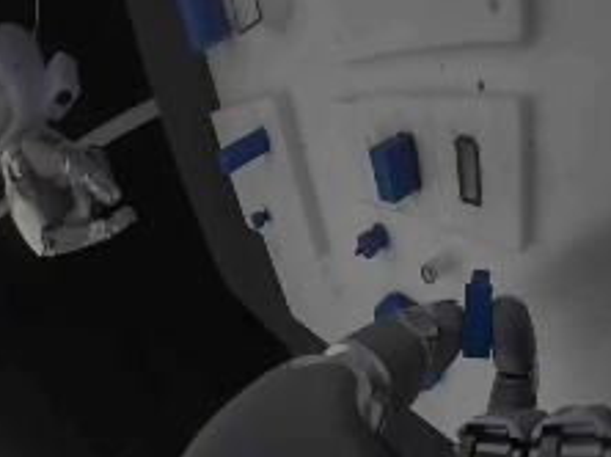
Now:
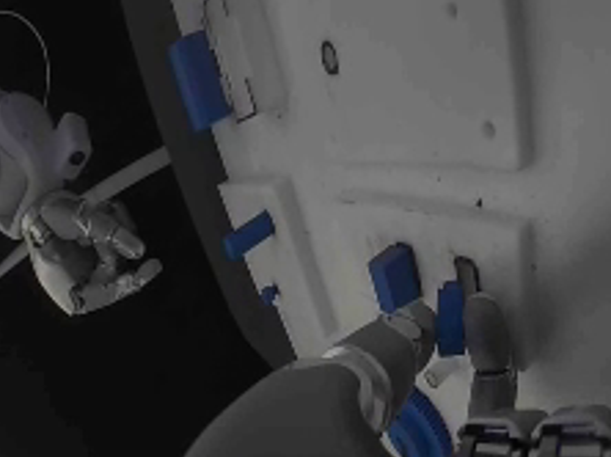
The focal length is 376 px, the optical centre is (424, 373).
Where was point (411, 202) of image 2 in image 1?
[413, 91]
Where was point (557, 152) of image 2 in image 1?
[556, 28]
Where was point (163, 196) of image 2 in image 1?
[148, 150]
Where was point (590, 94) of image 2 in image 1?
out of view
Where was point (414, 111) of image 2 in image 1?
out of view
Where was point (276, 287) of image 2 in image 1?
[267, 212]
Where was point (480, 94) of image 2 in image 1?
out of view
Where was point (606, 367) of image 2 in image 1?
[602, 240]
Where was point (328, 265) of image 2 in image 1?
[323, 178]
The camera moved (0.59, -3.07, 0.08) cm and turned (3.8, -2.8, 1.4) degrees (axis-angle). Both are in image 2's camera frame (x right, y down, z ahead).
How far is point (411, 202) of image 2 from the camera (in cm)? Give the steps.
Same point in image 1: (413, 91)
Lens distortion: too large to triangulate
Depth by eye ~ 15.2 cm
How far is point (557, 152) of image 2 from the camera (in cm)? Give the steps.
Same point in image 1: (556, 28)
Lens distortion: too large to triangulate
Depth by eye ~ 9.9 cm
